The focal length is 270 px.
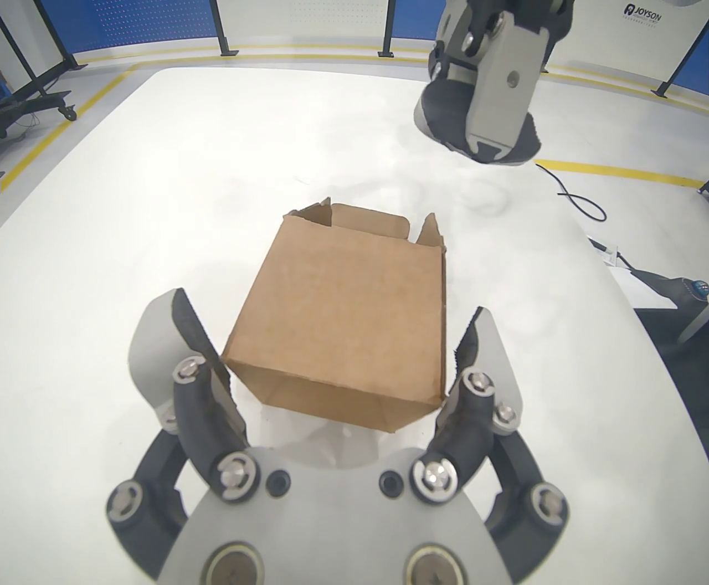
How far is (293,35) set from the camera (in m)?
2.195

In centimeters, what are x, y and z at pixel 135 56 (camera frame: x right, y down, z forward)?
(-193.4, -228.9, 227.5)

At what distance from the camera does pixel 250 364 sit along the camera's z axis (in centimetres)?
9.4

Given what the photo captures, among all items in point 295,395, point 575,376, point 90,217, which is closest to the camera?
point 295,395

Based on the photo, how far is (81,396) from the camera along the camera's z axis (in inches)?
6.12

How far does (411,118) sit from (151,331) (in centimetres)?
44.3

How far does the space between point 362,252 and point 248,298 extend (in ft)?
0.182

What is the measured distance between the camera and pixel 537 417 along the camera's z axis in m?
0.163

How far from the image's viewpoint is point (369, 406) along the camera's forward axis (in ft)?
0.352

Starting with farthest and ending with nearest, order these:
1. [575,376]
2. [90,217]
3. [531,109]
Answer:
[531,109] > [90,217] > [575,376]

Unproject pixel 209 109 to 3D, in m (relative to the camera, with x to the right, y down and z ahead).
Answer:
(-0.186, -0.269, 0.365)

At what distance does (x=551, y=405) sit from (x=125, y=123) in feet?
1.829

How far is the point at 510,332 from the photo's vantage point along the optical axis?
0.647 ft

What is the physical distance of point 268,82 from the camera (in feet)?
1.400

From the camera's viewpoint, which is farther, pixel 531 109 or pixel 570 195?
pixel 531 109

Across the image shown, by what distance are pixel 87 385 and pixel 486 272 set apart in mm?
308

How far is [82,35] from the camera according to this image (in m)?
2.029

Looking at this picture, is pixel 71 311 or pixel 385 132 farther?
pixel 385 132

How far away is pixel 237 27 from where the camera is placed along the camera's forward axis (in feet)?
6.980

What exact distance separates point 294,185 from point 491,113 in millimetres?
213

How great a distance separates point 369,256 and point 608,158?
234.8 cm

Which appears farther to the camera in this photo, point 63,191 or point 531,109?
point 531,109

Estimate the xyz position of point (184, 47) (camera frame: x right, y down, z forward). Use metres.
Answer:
(-1.414, -2.292, 2.243)
